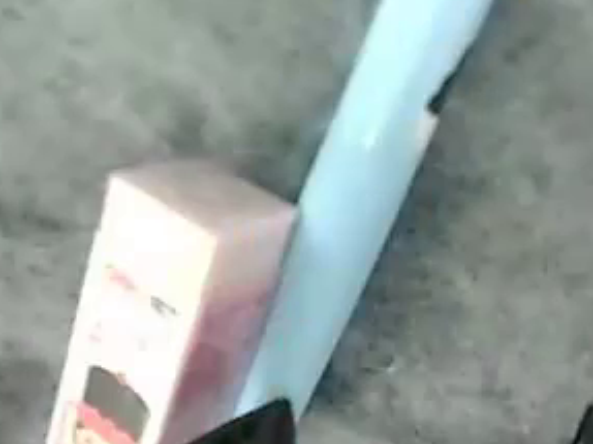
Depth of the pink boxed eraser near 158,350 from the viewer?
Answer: Estimated at 10.6 cm.
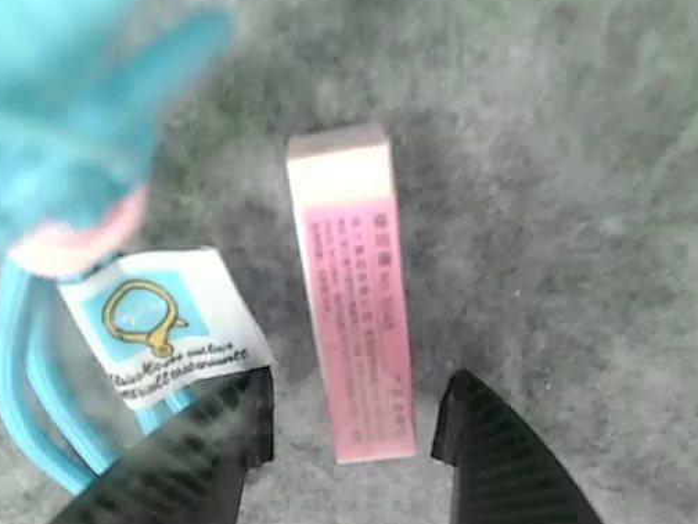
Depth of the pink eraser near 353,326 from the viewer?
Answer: Estimated at 10.8 cm.
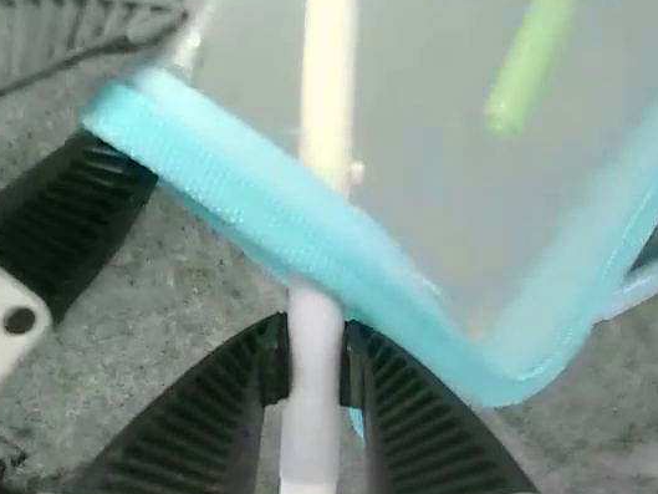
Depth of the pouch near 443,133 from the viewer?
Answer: Estimated at 20.1 cm.
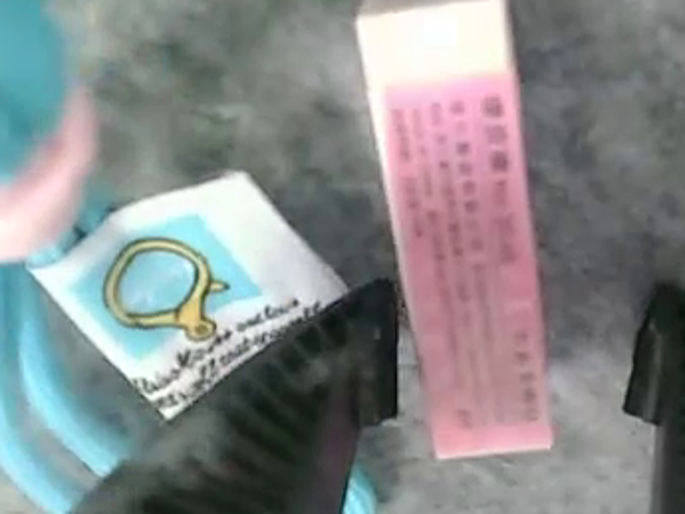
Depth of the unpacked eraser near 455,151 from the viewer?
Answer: Estimated at 9.6 cm.
